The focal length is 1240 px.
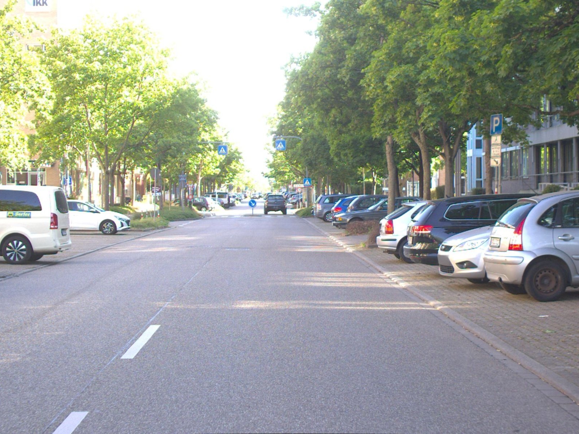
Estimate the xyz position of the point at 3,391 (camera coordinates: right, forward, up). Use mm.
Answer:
(-2268, 9849, -1373)

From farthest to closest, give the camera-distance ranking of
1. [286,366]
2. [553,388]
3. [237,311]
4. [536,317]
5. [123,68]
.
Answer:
1. [123,68]
2. [237,311]
3. [536,317]
4. [286,366]
5. [553,388]

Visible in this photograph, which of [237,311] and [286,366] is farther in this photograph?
[237,311]

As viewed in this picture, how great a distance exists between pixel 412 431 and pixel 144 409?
204 centimetres

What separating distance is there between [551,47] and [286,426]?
51.6 ft

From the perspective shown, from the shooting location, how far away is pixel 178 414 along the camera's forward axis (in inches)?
343

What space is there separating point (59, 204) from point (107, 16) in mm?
31484

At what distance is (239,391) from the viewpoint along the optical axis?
31.7 ft

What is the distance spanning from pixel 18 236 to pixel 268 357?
18886 mm

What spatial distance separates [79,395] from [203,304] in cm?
784

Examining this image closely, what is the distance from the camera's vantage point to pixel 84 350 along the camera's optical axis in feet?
40.1

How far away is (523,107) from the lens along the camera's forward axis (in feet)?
127

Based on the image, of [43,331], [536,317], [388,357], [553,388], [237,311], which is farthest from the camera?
[237,311]

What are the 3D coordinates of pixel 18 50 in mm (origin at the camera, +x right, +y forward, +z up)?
(-11616, 53176, 7124)

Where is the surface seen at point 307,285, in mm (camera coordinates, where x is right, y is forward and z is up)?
(304, 20469, -1130)

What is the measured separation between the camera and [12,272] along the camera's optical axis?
25410 millimetres

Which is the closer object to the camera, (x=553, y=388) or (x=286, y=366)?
(x=553, y=388)

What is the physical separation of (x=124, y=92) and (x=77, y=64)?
8.09ft

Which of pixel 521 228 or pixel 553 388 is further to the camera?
pixel 521 228

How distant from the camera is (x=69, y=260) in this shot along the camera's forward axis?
29293 millimetres

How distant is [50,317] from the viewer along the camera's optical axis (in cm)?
1590

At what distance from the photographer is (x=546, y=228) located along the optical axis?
17103 millimetres

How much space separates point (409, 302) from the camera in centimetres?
1754
